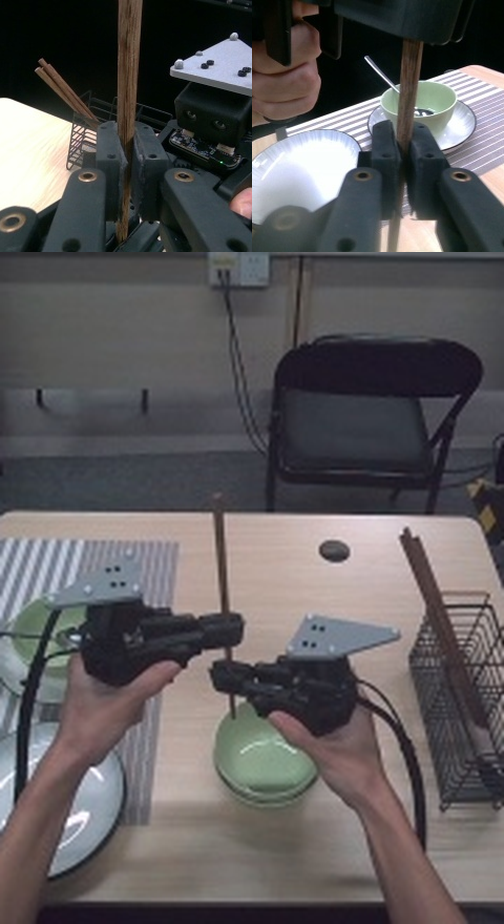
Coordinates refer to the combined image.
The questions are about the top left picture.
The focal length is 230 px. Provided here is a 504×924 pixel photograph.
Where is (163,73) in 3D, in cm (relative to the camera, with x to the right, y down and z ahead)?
(17.7, -25.4, 113.8)

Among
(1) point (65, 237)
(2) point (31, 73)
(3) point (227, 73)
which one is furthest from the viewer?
(2) point (31, 73)

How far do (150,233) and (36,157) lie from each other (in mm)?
374

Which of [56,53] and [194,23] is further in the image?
[56,53]

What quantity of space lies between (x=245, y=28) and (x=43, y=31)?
3.162 ft

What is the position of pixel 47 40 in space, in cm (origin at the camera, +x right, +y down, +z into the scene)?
(-42.8, -46.8, 120.0)

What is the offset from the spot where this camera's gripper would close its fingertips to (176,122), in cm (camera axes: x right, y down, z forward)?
(4.3, -1.0, 7.7)

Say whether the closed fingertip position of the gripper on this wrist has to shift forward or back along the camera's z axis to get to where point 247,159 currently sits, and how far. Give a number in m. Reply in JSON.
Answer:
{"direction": "forward", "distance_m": 0.044}

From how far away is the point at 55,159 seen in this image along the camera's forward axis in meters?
0.454

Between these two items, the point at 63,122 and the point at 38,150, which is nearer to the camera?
the point at 38,150

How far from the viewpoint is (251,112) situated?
14.2cm

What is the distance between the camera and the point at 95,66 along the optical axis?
3.900ft

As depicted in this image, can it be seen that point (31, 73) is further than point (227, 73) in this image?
Yes

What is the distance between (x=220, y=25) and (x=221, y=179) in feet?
3.406

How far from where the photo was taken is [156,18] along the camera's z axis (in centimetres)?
104.7

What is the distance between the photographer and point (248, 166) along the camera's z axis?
153 mm

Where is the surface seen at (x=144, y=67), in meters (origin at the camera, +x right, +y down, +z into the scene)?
(0.087, -0.290, 1.149)

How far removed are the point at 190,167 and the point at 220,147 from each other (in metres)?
0.023

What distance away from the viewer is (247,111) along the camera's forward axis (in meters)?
0.138

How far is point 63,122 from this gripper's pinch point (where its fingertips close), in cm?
50.0

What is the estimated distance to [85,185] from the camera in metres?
0.067

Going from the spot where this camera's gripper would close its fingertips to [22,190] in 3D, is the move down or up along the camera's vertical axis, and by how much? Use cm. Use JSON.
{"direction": "down", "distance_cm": 10.1}

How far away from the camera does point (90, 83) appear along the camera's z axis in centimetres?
123.5

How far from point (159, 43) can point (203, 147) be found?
3.321 ft

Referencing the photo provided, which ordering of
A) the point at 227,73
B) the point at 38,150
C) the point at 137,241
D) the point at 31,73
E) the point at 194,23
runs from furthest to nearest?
the point at 31,73 > the point at 194,23 > the point at 38,150 > the point at 227,73 > the point at 137,241

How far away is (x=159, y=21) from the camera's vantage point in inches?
41.31

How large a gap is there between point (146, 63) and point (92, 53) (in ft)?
0.915
